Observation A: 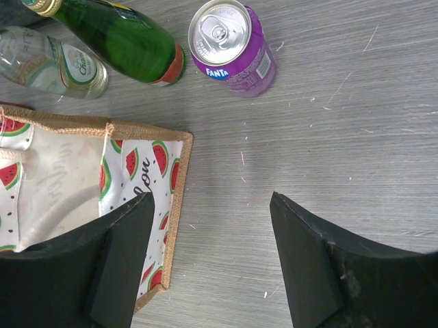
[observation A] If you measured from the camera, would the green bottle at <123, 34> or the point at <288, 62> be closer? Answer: the green bottle at <123, 34>
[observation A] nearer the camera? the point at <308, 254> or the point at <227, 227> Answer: the point at <308, 254>
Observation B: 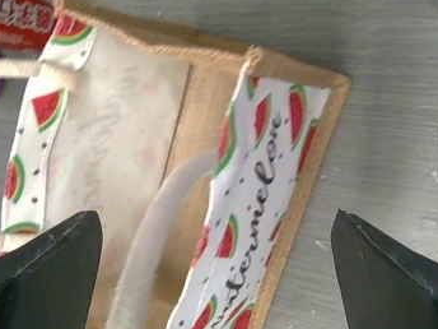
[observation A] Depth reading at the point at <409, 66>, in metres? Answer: about 0.266 m
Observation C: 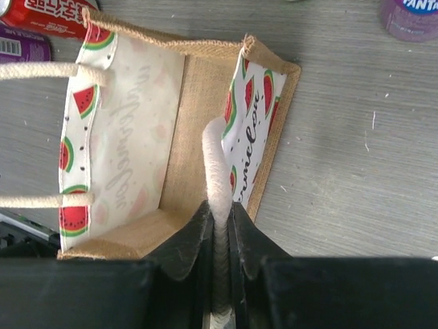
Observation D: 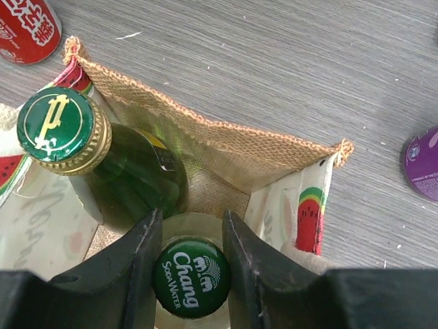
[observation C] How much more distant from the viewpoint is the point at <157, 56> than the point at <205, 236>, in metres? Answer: about 0.215 m
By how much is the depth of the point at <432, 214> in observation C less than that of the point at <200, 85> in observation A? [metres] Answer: 0.055 m
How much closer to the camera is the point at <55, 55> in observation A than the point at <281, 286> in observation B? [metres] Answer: 0.083 m
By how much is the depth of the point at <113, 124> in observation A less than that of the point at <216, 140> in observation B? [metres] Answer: 0.195 m
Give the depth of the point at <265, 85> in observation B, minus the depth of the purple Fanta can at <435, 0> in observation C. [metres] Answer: 0.080 m
